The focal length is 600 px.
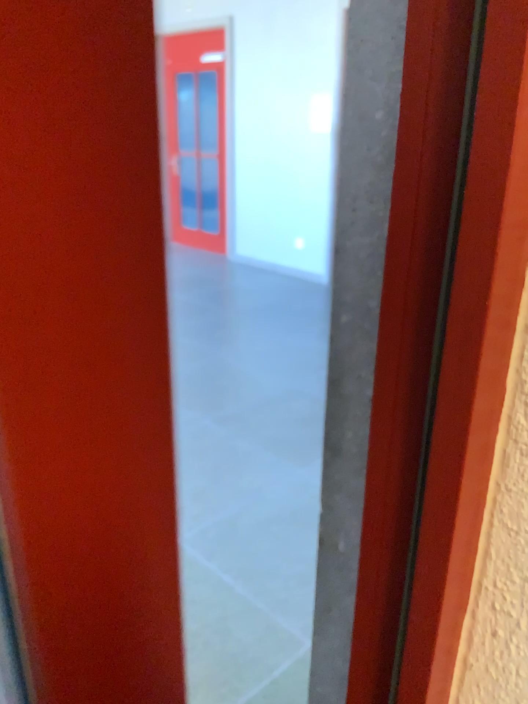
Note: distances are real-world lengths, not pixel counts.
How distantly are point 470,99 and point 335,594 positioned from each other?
38cm

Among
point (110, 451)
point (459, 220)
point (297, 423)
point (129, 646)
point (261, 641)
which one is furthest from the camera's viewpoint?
point (297, 423)

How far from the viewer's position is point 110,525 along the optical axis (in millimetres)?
363

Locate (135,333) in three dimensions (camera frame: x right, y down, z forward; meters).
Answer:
(-0.07, -0.01, 0.34)

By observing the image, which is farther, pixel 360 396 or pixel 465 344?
pixel 360 396

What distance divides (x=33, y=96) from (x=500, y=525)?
29 centimetres

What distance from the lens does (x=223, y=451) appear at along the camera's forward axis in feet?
9.54

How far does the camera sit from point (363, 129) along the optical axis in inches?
14.8

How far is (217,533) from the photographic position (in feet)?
7.59

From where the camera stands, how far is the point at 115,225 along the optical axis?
0.31 metres

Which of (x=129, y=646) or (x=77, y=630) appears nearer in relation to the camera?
(x=77, y=630)

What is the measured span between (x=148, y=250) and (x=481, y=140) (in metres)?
0.18

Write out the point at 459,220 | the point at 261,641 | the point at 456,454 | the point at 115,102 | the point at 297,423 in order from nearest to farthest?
the point at 459,220 < the point at 456,454 < the point at 115,102 < the point at 261,641 < the point at 297,423

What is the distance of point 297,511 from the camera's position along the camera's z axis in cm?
247

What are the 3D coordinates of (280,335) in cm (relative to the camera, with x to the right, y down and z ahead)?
(13, -7, 448)

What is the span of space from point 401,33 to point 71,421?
24 cm

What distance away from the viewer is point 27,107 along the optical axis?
0.84 feet

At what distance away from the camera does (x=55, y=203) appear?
10.9 inches

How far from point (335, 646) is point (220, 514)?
2037 millimetres

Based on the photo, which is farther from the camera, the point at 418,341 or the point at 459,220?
the point at 418,341

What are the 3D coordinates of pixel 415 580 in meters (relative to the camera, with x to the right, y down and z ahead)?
(0.07, 0.11, 0.28)

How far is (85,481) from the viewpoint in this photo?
336mm

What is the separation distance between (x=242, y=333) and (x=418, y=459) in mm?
4345
